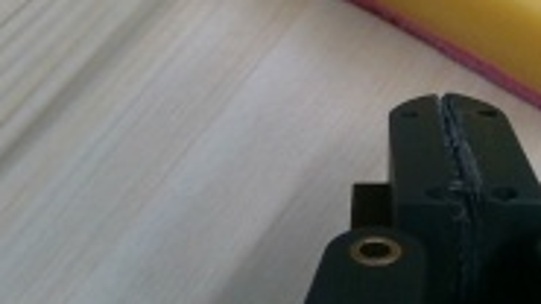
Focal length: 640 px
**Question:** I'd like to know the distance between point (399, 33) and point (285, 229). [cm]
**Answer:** About 6 cm.

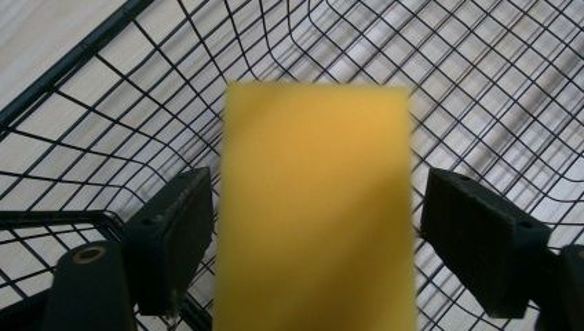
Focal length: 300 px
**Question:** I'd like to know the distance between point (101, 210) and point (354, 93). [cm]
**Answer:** About 12 cm.

